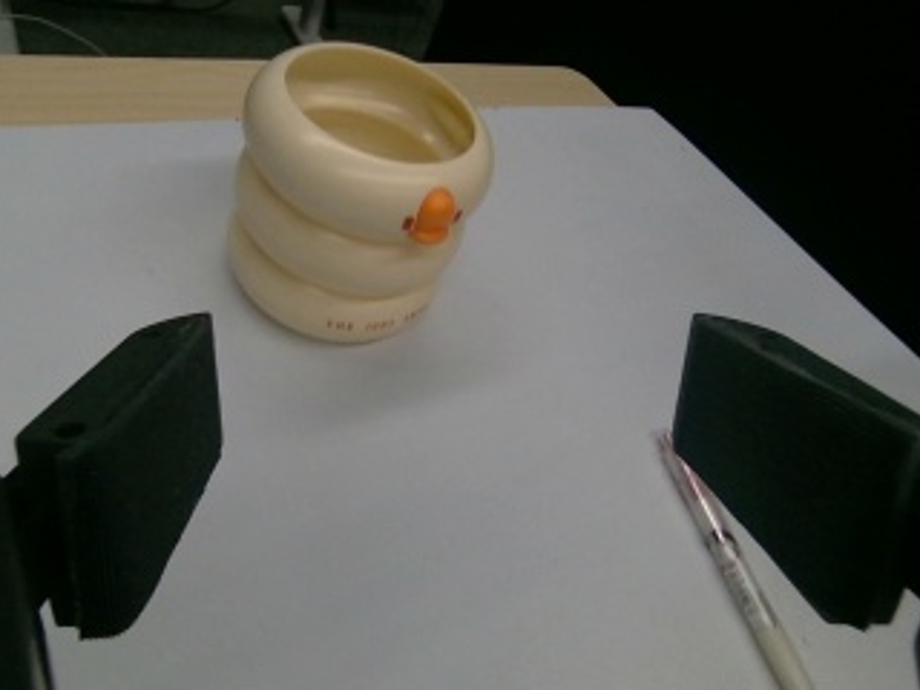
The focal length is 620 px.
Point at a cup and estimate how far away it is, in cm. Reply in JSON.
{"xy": [357, 202], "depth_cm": 22.2}
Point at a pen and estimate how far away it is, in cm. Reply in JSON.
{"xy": [731, 576], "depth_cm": 27.4}
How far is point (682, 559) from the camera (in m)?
0.274
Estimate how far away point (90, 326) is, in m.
0.256
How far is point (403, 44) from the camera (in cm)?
176.0
